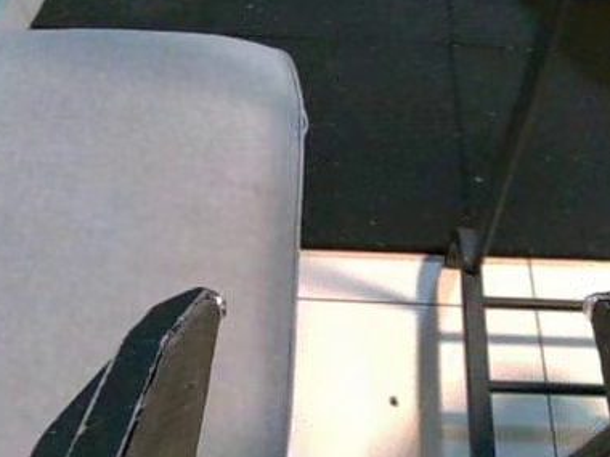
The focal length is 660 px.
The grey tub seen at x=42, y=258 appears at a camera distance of 0.544 metres.
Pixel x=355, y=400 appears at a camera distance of 0.852 metres.
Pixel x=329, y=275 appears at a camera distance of 0.960 metres.
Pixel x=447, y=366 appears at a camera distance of 0.873 metres.
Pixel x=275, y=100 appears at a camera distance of 0.671 metres.
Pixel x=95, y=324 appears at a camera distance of 0.511 metres.
